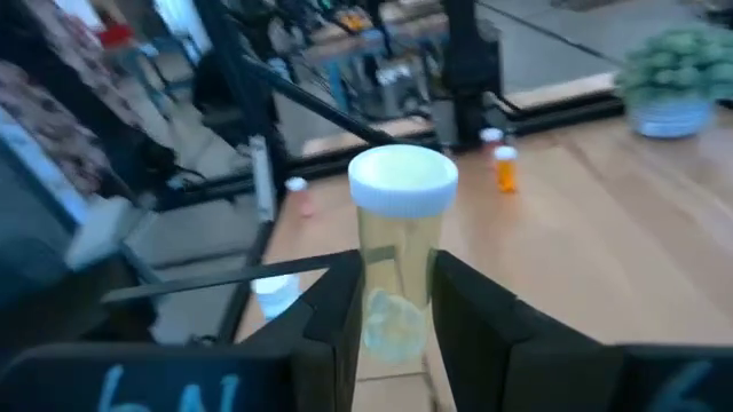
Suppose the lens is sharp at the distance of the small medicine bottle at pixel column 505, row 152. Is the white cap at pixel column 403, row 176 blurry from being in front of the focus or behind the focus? in front of the focus
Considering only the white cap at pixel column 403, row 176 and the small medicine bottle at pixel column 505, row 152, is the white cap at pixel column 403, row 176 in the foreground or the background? the foreground
